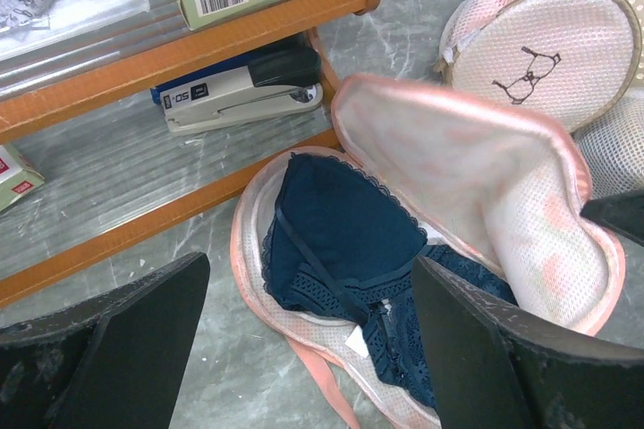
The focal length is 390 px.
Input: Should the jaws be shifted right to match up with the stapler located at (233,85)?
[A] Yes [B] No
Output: B
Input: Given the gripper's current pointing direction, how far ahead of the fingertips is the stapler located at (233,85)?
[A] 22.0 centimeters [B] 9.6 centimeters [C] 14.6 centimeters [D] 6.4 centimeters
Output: A
